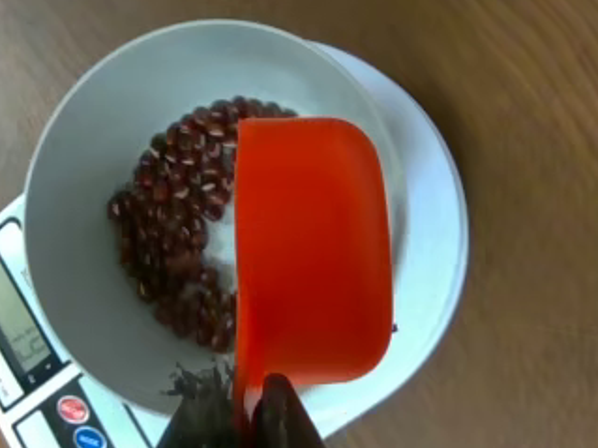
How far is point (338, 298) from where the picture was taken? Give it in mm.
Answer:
Approx. 114 millimeters
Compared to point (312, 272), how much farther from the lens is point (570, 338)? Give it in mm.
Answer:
Approx. 131 millimeters
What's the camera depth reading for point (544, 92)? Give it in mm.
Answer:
Approx. 251 millimeters
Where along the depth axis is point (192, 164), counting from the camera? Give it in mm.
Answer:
Approx. 223 millimeters
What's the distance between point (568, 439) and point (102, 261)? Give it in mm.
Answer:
Approx. 187 millimeters
